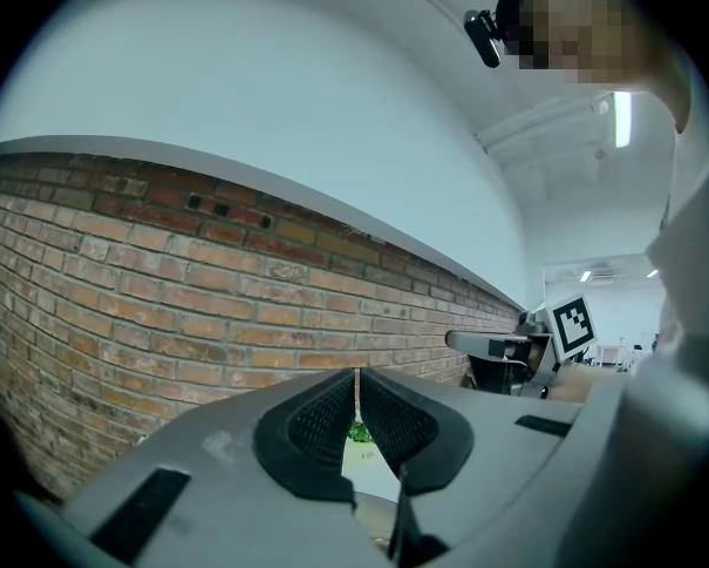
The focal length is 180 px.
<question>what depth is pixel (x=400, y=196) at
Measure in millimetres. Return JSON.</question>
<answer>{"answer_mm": 491}</answer>
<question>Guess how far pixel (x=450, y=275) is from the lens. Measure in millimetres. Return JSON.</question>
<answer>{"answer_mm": 873}</answer>
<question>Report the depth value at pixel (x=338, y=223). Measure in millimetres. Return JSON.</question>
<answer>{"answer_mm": 532}</answer>
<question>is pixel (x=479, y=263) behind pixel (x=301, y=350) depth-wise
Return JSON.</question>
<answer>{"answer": true}</answer>
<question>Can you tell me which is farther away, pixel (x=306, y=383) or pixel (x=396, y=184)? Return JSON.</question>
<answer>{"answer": "pixel (x=396, y=184)"}</answer>
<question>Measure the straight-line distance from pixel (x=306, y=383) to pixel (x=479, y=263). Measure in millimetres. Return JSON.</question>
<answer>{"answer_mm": 975}</answer>
